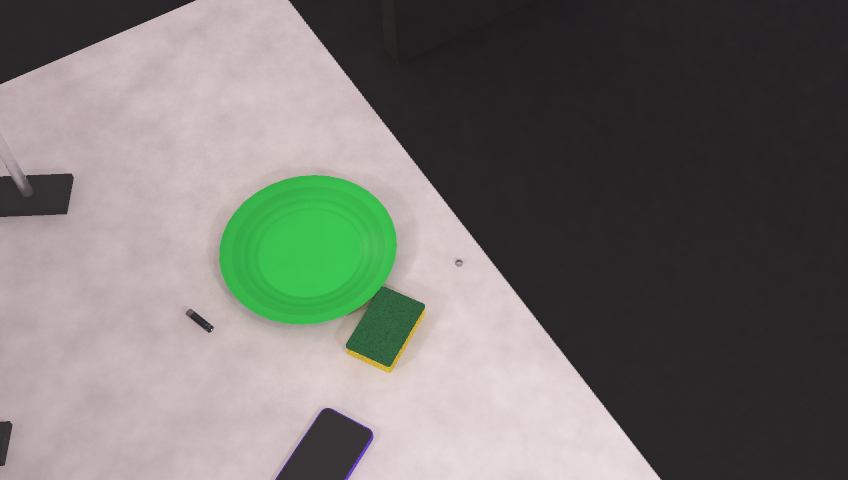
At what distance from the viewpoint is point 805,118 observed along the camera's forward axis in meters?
2.594

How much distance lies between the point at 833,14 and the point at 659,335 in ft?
3.563

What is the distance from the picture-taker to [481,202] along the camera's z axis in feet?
8.146

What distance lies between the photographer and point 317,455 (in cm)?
134.2

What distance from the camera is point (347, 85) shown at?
1688mm

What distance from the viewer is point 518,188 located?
2.502 metres

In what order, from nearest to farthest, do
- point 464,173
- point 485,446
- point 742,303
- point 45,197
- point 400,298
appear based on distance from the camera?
point 485,446 → point 400,298 → point 45,197 → point 742,303 → point 464,173

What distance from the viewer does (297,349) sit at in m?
1.434

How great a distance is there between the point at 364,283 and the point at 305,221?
14.2 cm

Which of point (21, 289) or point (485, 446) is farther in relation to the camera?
point (21, 289)

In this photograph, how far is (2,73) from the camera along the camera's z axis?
2.743 meters

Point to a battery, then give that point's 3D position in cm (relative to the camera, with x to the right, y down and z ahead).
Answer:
(200, 320), at (-30.1, 10.9, 145.0)

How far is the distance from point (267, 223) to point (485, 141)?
1127mm

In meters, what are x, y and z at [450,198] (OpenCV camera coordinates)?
(0.061, -0.096, 2.491)

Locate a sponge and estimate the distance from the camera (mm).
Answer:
(385, 329), 1419 mm

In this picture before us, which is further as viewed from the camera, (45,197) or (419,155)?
(419,155)

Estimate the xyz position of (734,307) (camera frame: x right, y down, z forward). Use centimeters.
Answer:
(66.8, 14.5, 231.3)

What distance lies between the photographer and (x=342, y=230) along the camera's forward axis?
5.027ft

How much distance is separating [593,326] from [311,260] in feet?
3.147
